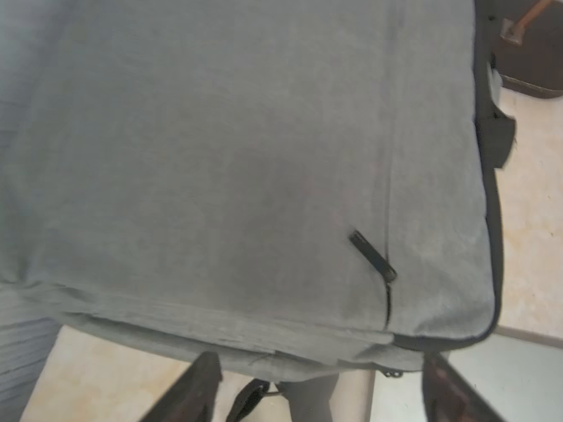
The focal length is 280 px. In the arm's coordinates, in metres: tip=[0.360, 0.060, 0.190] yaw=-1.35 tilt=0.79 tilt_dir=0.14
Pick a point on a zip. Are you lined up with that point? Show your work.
Zip: pixel (379, 262)
Going straight down, the gripper lands at: (296, 326)
Error right in the picture ≈ 0.051 m
Error up in the picture ≈ 0.035 m
Picture right, in the arm's axes = (cos(yaw), sin(yaw)) = (cos(-1.35), sin(-1.35)) = (0.219, -0.976)
Picture up, in the arm's axes = (-sin(yaw), cos(yaw)) = (0.976, 0.219)
Move = error right · picture right + error up · picture up = 0.051 · (0.219, -0.976) + 0.035 · (0.976, 0.219) = (0.045, -0.042) m
Target = tip + move = (0.360, 0.060) + (0.045, -0.042) = (0.405, 0.018) m
Distance to move = √(0.045² + (-0.042)²) = 0.062 m
Lined up (within 0.02 m)? 0.062 ≥ 0.02, so no
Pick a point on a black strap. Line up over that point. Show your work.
Black strap: pixel (308, 395)
Going straight down, the gripper lands at: (296, 326)
Error right in the picture ≈ 0.014 m
Error up in the picture ≈ -0.056 m
Picture right, in the arm's axes = (cos(yaw), sin(yaw)) = (cos(-1.35), sin(-1.35)) = (0.219, -0.976)
Picture up, in the arm's axes = (-sin(yaw), cos(yaw)) = (0.976, 0.219)
Move = error right · picture right + error up · picture up = 0.014 · (0.219, -0.976) + (-0.056) · (0.976, 0.219) = (-0.052, -0.026) m
Target = tip + move = (0.360, 0.060) + (-0.052, -0.026) = (0.308, 0.034) m
Distance to move = √((-0.052)² + (-0.026)²) = 0.058 m
Lined up already (within 0.02 m)? 0.058 ≥ 0.02, so no
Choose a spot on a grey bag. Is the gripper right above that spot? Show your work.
Grey bag: pixel (266, 137)
Going straight down, the gripper lands at: (296, 326)
Error right in the picture ≈ -0.022 m
Error up in the picture ≈ 0.112 m
Picture right, in the arm's axes = (cos(yaw), sin(yaw)) = (cos(-1.35), sin(-1.35)) = (0.219, -0.976)
Picture up, in the arm's axes = (-sin(yaw), cos(yaw)) = (0.976, 0.219)
Move = error right · picture right + error up · picture up = -0.022 · (0.219, -0.976) + 0.112 · (0.976, 0.219) = (0.104, 0.046) m
Target = tip + move = (0.360, 0.060) + (0.104, 0.046) = (0.464, 0.106) m
Distance to move = √(0.104² + 0.046²) = 0.114 m
Lined up (within 0.02 m)? 0.114 ≥ 0.02, so no
